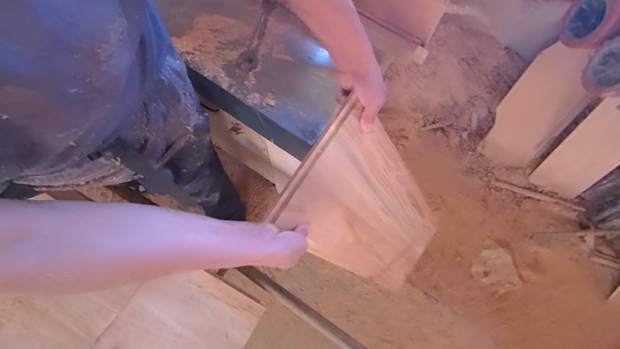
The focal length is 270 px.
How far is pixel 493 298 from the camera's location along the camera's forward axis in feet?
3.713

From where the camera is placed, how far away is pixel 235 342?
2.148 ft

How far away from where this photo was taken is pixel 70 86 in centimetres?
20.1

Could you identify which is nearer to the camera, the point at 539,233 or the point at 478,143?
the point at 539,233

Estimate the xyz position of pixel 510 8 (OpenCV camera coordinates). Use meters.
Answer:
(0.999, -0.823, 1.321)

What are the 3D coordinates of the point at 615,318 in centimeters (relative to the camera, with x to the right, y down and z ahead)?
(119.5, 56.1, 103.8)

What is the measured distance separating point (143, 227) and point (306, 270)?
967 millimetres

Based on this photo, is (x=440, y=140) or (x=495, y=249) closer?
(x=495, y=249)

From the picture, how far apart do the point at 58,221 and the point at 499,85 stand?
1.750 m

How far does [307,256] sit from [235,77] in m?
0.878

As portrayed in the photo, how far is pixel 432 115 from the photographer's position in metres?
1.456

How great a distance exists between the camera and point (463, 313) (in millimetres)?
1102

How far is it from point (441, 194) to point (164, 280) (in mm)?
1210

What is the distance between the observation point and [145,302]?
637mm

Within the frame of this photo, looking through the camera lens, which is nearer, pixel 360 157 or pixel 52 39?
pixel 52 39

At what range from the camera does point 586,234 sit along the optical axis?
3.867ft

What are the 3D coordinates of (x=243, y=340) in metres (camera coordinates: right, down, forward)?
(-0.165, 0.413, 0.659)

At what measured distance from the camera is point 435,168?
1379mm

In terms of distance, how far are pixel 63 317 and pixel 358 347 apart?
2.220 feet

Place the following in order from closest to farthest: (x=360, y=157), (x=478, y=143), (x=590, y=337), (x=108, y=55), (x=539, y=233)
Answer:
(x=108, y=55), (x=360, y=157), (x=590, y=337), (x=539, y=233), (x=478, y=143)

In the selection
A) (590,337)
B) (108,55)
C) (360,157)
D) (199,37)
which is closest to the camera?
(108,55)

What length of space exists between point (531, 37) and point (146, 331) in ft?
6.192

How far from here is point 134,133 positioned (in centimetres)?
39.0
